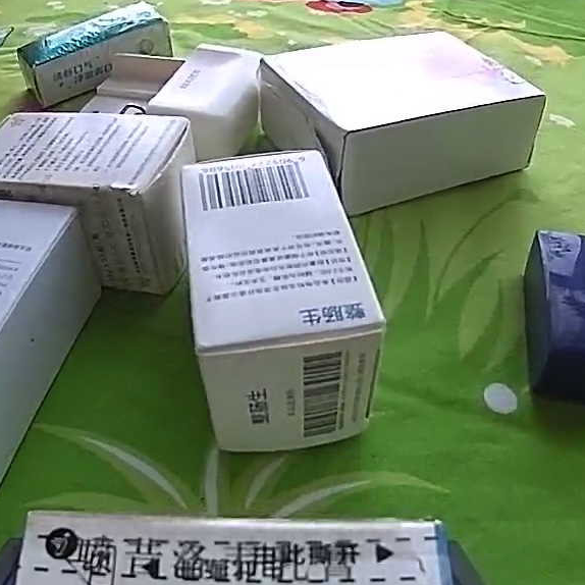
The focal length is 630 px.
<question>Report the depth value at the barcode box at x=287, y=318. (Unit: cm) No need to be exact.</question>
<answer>around 13 centimeters</answer>
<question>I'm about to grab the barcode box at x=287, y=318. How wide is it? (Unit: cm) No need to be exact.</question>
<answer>around 4 centimeters</answer>
